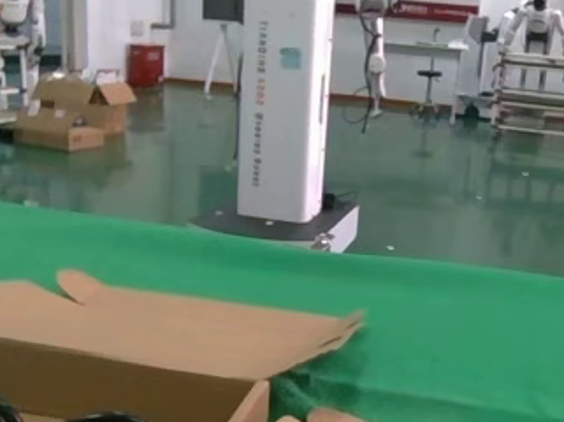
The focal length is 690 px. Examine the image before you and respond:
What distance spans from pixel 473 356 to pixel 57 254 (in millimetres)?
486

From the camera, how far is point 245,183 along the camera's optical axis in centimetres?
269.5

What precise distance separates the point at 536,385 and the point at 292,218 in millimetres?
2163

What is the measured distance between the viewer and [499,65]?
5711 millimetres

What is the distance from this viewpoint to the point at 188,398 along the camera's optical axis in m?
0.474

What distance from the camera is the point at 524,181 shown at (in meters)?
4.378

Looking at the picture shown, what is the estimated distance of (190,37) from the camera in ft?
23.323

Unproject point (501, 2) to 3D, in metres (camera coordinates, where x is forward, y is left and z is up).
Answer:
(6.010, -1.971, 1.883)

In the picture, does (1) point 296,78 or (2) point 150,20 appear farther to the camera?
(2) point 150,20

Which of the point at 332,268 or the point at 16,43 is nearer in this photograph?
the point at 332,268

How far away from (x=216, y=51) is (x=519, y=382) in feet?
21.863

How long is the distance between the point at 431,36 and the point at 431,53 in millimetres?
166

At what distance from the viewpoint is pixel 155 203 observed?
12.585 ft

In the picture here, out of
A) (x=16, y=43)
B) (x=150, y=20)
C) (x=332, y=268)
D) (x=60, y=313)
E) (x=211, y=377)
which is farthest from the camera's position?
(x=150, y=20)

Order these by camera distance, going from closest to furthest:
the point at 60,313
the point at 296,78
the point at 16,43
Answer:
the point at 60,313 < the point at 296,78 < the point at 16,43

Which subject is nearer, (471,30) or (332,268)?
(332,268)

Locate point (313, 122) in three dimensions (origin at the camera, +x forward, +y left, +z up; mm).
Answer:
(2571, -122, 327)

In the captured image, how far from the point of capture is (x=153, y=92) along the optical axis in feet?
22.754

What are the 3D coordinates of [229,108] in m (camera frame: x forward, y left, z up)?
(6.414, 0.456, 0.928)

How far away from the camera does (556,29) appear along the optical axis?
5511mm

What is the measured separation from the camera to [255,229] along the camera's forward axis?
102.86 inches

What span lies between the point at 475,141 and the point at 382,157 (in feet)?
3.463

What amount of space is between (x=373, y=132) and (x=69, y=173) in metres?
2.415
